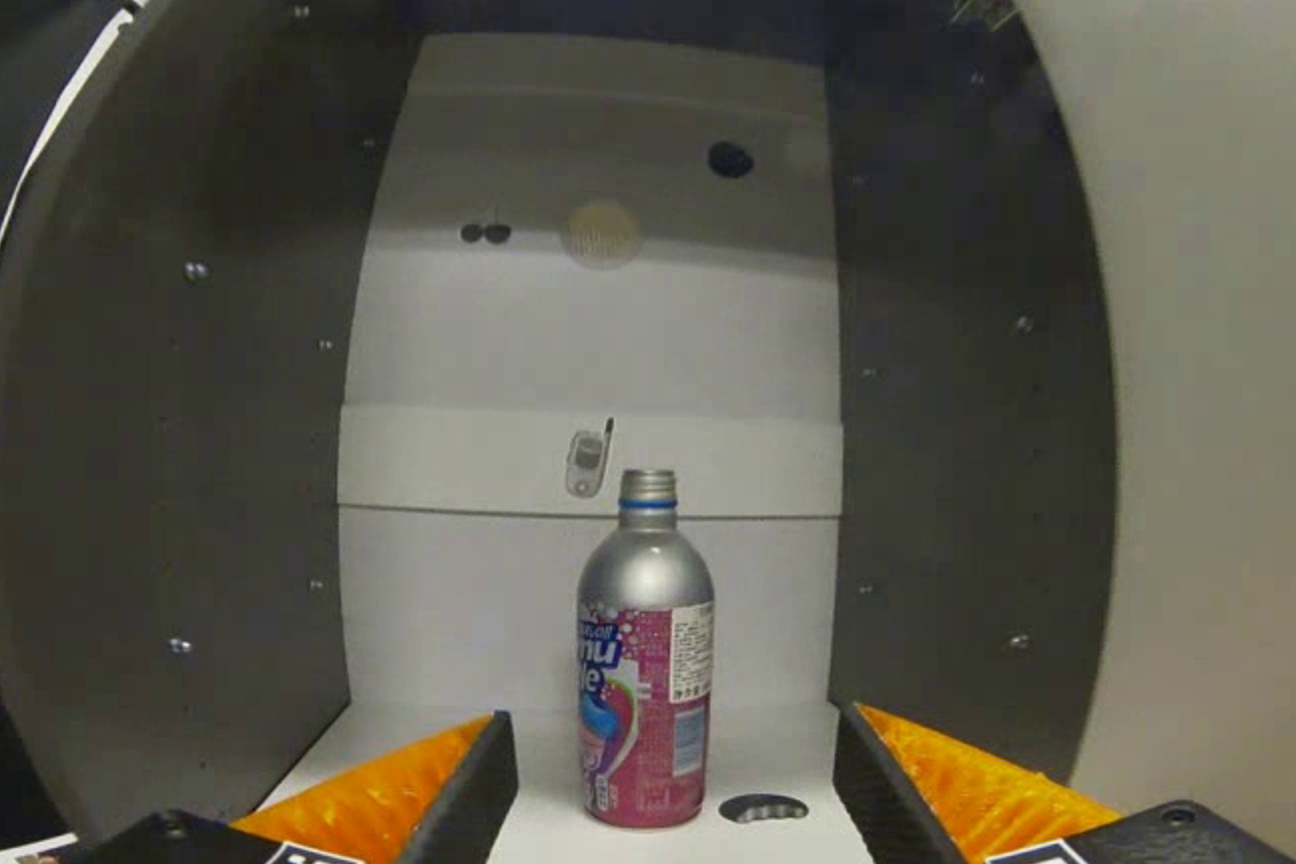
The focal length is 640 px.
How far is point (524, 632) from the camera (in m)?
0.41
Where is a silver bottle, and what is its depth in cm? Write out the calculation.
Location: (642, 654)
Edge pixels: (578, 648), (713, 648)
Span in pixels = 713 − 578 = 135 px
Actual span ≈ 5.9 cm
Distance from the camera = focal length × actual span ÷ span in pixels = 640 × 5.9 ÷ 135 = 28.0 cm
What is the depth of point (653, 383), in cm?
43.9
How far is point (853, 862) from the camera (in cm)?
21.9
